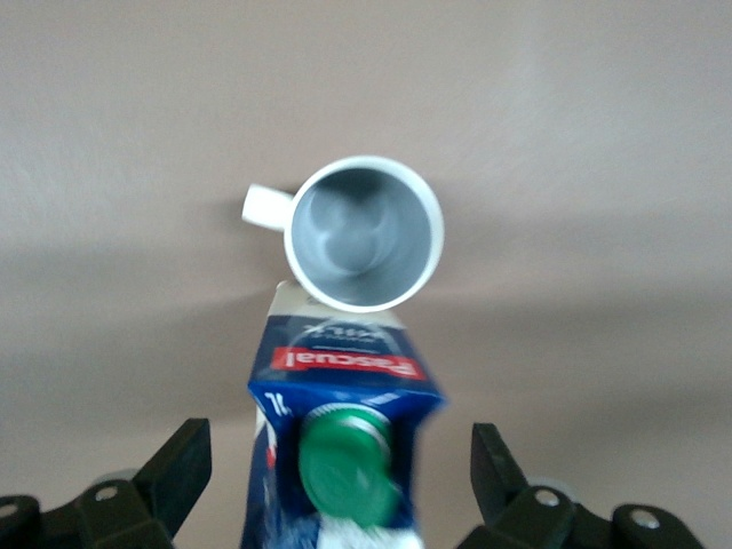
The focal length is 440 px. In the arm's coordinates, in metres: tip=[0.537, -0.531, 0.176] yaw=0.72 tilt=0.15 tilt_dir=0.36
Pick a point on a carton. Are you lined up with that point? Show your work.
Carton: at (342, 463)
Spot straight below the gripper: (341, 447)
Offset right in the image ~ -0.001 m
Offset up in the image ~ 0.000 m
Image right, in the arm's axes = (cos(yaw), sin(yaw)) = (cos(0.72), sin(0.72)) = (0.752, 0.659)
Image up, in the arm's axes = (-sin(yaw), cos(yaw)) = (-0.659, 0.752)
Move = offset right * image right + offset up * image up = -0.001 * (0.752, 0.659) + 0.000 * (-0.659, 0.752) = (-0.001, -0.001) m
New position = tip + move = (0.537, -0.531) + (-0.001, -0.001) = (0.536, -0.532) m
Length of the move = sqrt((-0.001)**2 + (-0.001)**2) = 0.001 m
Lined up (within 0.02 m)? 0.001 < 0.02, so yes
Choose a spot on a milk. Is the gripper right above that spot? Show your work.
Milk: at (344, 435)
Spot straight below the gripper: (341, 447)
Offset right in the image ~ 0.000 m
Offset up in the image ~ 0.009 m
Image right, in the arm's axes = (cos(yaw), sin(yaw)) = (cos(0.72), sin(0.72)) = (0.752, 0.659)
Image up, in the arm's axes = (-sin(yaw), cos(yaw)) = (-0.659, 0.752)
Move = offset right * image right + offset up * image up = 0.000 * (0.752, 0.659) + 0.009 * (-0.659, 0.752) = (-0.006, 0.007) m
New position = tip + move = (0.537, -0.531) + (-0.006, 0.007) = (0.531, -0.524) m
Length of the move = sqrt((-0.006)**2 + 0.007**2) = 0.009 m
Lined up (within 0.02 m)? 0.009 < 0.02, so yes
